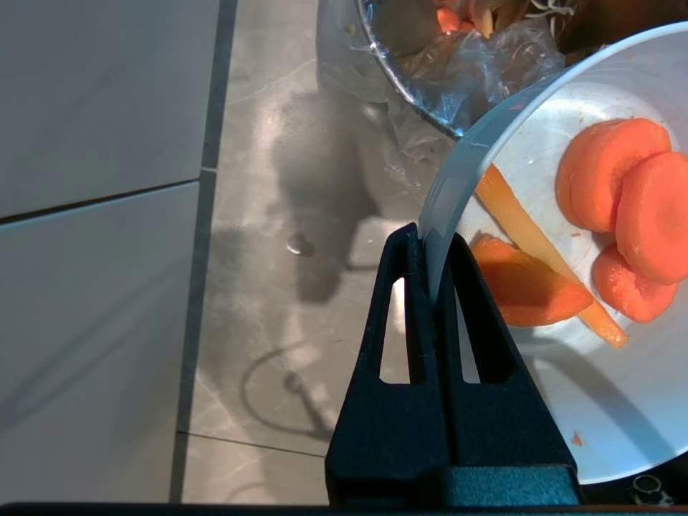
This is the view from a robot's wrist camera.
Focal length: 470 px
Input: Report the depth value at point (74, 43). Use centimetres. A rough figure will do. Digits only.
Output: 25
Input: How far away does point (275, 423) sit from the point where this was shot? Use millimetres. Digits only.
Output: 619
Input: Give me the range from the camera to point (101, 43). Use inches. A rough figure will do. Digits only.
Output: 10
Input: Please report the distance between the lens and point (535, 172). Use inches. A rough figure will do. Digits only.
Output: 6
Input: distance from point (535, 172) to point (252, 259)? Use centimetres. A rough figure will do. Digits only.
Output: 44
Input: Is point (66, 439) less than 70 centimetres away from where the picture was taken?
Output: yes
